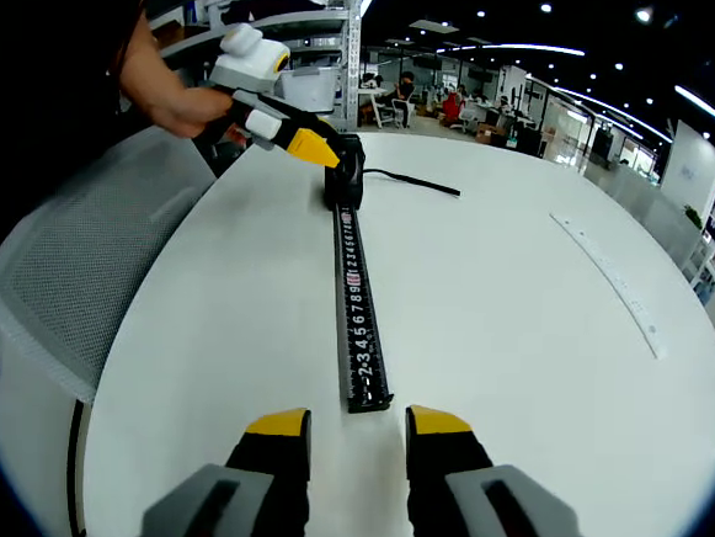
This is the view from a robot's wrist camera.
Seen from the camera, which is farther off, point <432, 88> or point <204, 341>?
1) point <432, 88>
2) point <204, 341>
1) point <432, 88>
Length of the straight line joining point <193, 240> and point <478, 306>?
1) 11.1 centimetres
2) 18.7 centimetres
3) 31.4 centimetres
3) 31.4 centimetres
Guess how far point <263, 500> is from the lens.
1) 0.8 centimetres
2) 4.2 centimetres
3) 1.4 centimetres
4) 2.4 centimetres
2) 4.2 centimetres
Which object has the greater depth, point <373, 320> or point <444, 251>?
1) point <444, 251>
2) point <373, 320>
1) point <444, 251>
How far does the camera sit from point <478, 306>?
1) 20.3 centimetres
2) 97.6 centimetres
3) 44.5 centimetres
1) 20.3 centimetres
